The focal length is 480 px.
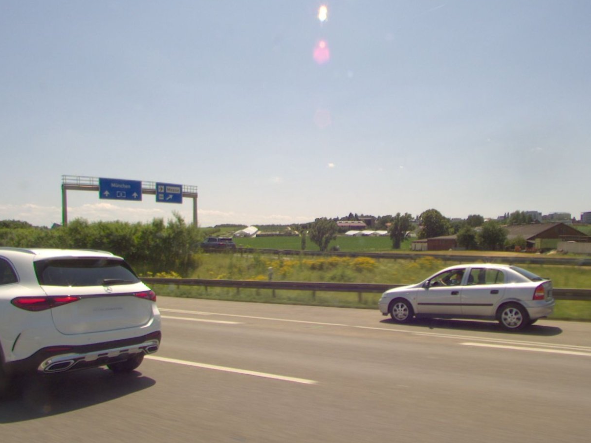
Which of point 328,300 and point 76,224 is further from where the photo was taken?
point 76,224

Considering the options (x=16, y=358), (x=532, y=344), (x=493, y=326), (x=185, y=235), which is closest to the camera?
(x=16, y=358)

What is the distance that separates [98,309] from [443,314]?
8357mm

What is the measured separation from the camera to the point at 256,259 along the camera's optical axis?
30843 mm

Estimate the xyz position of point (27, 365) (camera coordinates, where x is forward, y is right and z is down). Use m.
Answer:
(4.73, -2.61, 1.35)

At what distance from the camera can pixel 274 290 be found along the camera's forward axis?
852 inches

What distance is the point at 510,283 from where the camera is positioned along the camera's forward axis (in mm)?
11087

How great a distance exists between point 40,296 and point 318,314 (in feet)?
31.9

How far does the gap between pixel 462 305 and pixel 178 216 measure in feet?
87.4

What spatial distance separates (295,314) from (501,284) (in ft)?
19.0

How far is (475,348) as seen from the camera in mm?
8136

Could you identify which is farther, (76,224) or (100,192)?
(100,192)

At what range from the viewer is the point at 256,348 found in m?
8.38

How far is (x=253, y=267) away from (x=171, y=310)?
85.2ft

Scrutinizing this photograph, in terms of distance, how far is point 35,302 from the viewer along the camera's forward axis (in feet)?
15.7

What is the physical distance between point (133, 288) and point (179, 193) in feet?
209

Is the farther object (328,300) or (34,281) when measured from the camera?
(328,300)

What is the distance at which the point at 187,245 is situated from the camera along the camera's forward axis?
3574cm

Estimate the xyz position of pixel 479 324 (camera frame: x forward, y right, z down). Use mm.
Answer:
(11613, 4603, 2460)

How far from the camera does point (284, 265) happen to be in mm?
27545

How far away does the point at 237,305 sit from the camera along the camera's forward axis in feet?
55.6

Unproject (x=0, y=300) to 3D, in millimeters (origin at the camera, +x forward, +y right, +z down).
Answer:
(5224, -3124, 810)

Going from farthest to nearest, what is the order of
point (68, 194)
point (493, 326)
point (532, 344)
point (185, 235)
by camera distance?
point (68, 194) > point (185, 235) > point (493, 326) > point (532, 344)
